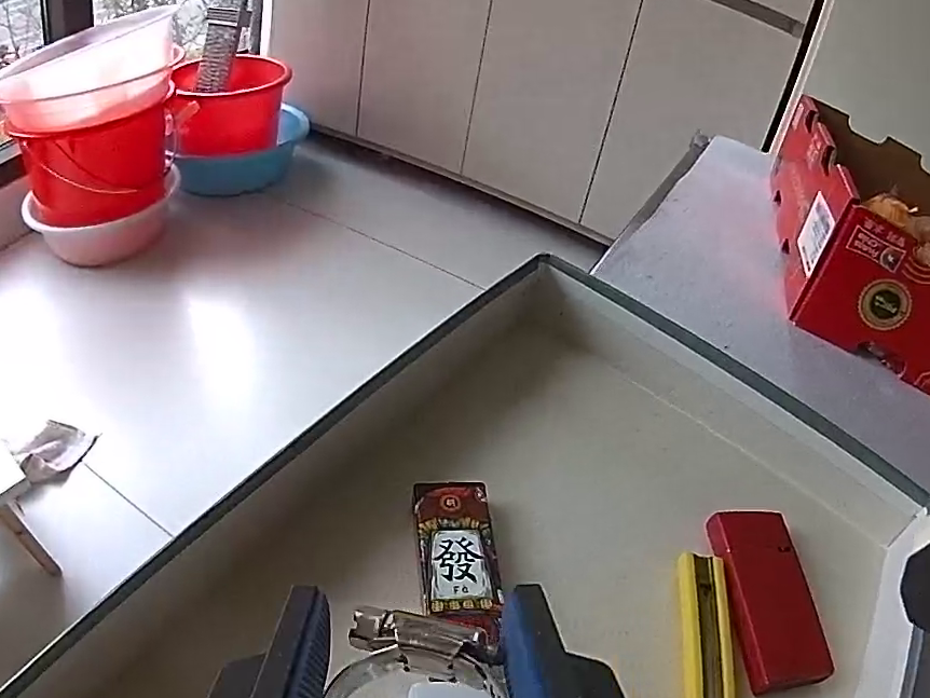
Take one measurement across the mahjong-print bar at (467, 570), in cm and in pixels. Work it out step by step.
Real size ≈ 2.4 cm
Edges: (422, 575), (500, 567)
Size in pixels = √((500 − 422)² + (575 − 567)²) = 78 px
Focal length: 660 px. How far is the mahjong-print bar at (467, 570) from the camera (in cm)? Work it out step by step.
Depth = focal length × real size / size in pixels = 660 × 2.4 / 78 = 20.3 cm
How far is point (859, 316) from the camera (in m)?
0.318
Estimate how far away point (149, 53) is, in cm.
92.7
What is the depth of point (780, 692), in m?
0.188
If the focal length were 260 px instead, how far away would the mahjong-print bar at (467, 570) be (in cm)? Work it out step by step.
Depth = focal length × real size / size in pixels = 260 × 2.4 / 78 = 8.0 cm
